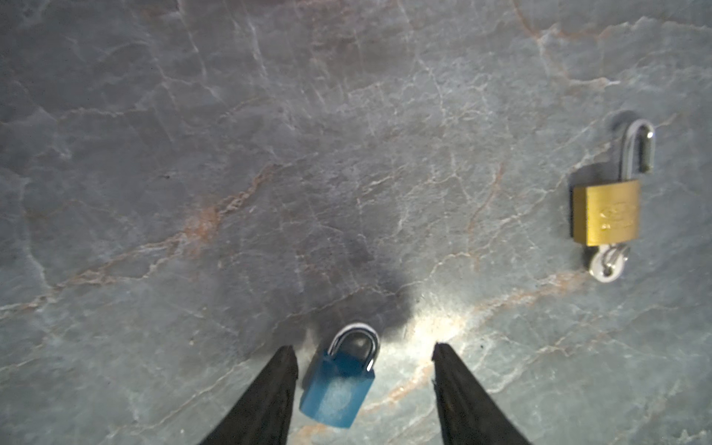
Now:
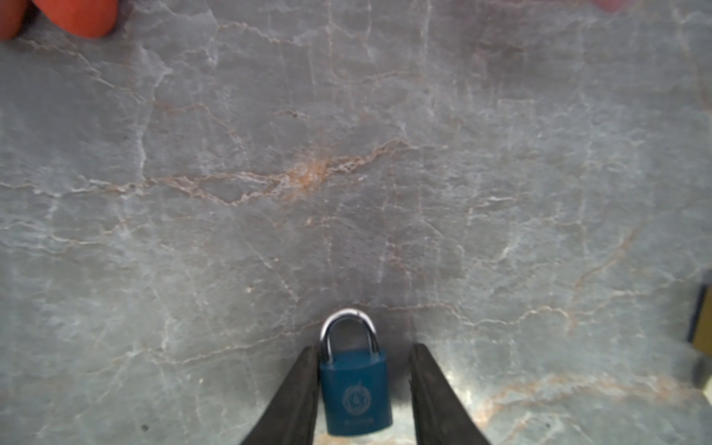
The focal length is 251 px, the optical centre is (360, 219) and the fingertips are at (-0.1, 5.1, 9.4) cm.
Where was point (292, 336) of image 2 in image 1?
[245, 364]
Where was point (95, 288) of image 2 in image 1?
[51, 396]
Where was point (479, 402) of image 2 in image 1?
[421, 352]
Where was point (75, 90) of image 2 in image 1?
out of view
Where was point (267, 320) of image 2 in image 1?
[218, 360]
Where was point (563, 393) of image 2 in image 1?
[485, 317]
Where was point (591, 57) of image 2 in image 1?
[418, 23]
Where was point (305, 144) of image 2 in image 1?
[187, 199]
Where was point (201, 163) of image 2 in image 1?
[99, 253]
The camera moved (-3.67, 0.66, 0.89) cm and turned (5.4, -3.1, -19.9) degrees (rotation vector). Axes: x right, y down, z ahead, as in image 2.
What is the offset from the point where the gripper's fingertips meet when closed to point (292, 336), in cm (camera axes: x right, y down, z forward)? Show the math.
Match in image 1: (245, 364)
Lens distortion: small
Corrected for the turn = (245, 364) rotated by (-5.4, 3.1, 19.9) degrees = (208, 344)
Parallax in x = 208 - 292 = -84 px
Pixels from centre = 208 - 360 = -152 px
Depth = (focal length * move right - pixels from centre * move ahead) / parallax = (251 * (-3.67) - (-152) * 0.89) / (-84) = (-921.17 - (-135.28)) / (-84) = -785.89 / (-84) = 9.4 cm
Right of the camera: about -2.5 cm
Down from the camera: about 4.1 cm
Offset = (right, down, depth) - fingertips = (-2.5, 4.1, 9.4) - (-0.1, 5.1, 9.4) = (-2.4, -1.0, 0.0) cm
Between the fingers? maybe
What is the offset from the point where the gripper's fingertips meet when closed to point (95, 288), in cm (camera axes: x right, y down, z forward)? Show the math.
Match in image 1: (51, 396)
Lens distortion: small
Corrected for the turn = (51, 396) rotated by (-5.4, 3.1, 19.9) degrees = (25, 304)
Parallax in x = 25 - 95 = -70 px
Pixels from centre = 25 - 360 = -335 px
Depth = (focal length * move right - pixels from centre * move ahead) / parallax = (251 * (-3.67) - (-335) * 0.89) / (-70) = (-921.17 - (-298.15)) / (-70) = -623.02 / (-70) = 8.9 cm
Right of the camera = (x - centre x) * depth / focal length = (95 - 360) * 8.9 / 251 = -9.4 cm
Down from the camera = (y - centre y) * depth / focal length = (288 - 219) * 8.9 / 251 = 2.4 cm
Offset = (right, down, depth) - fingertips = (-9.4, 2.4, 8.9) - (-0.1, 5.1, 9.4) = (-9.3, -2.7, -0.5) cm
Between the fingers? no
